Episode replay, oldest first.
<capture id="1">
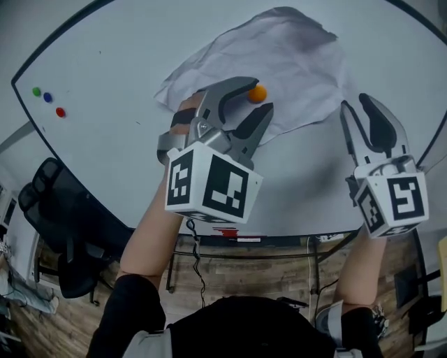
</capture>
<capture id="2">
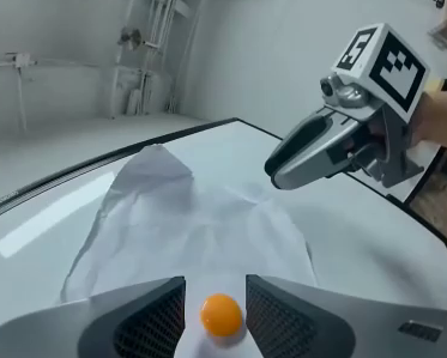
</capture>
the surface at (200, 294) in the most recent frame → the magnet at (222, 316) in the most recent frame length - 2 cm.
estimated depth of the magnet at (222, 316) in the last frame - 10 cm.
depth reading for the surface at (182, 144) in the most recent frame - 31 cm.
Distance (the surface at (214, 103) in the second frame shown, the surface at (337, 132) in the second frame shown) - 210 cm.
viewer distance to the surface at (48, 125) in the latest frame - 99 cm.
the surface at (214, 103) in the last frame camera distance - 205 cm.
